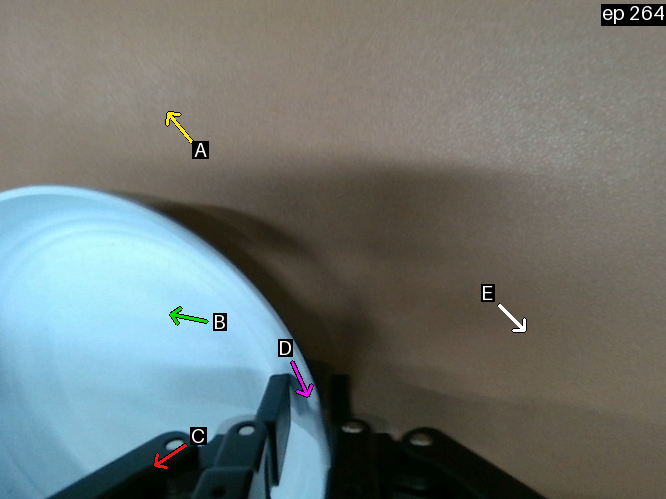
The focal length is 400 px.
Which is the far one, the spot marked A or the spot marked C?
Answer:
the spot marked A
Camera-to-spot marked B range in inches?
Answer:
approximately 6.3 inches
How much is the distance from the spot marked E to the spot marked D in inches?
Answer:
approximately 3.1 inches
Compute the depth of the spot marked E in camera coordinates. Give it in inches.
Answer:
approximately 5.5 inches
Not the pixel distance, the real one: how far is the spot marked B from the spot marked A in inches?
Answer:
approximately 3.1 inches
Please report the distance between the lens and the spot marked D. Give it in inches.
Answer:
approximately 5.6 inches
